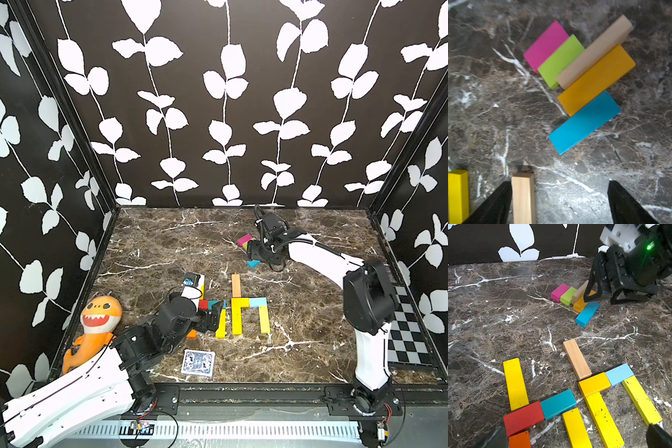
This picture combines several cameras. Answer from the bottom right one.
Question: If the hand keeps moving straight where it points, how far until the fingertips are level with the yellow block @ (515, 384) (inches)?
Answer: roughly 5.8 inches

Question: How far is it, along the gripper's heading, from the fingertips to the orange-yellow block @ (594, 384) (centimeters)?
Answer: roughly 16.4 centimeters

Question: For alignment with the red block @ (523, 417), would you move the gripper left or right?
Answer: left

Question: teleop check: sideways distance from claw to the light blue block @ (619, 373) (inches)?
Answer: 3.8 inches right

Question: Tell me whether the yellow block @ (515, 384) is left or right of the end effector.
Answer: left

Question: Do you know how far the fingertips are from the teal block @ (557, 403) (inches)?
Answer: roughly 6.6 inches

